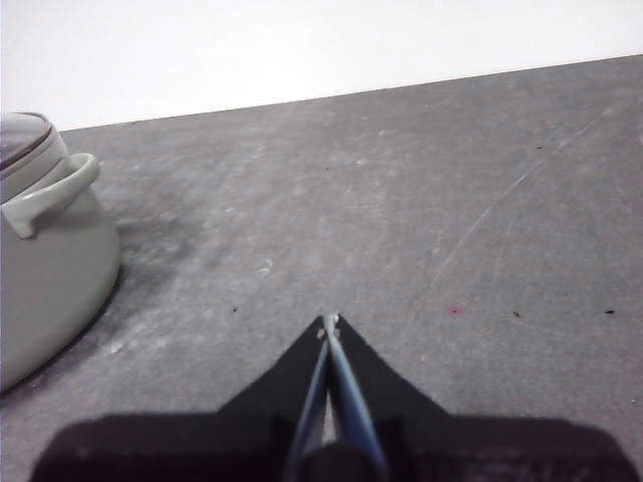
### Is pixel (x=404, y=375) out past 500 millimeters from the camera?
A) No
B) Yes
A

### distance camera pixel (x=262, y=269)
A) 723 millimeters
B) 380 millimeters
B

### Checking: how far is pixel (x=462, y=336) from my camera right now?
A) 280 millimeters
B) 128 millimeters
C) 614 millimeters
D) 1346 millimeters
A

